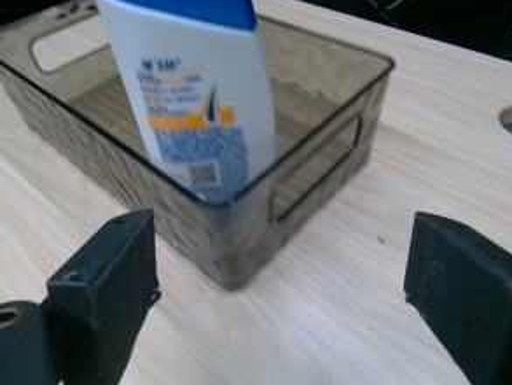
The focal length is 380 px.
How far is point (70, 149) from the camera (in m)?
0.27
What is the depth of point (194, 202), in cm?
16.8
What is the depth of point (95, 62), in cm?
35.2
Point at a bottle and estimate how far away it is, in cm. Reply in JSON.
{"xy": [186, 42], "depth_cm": 13.5}
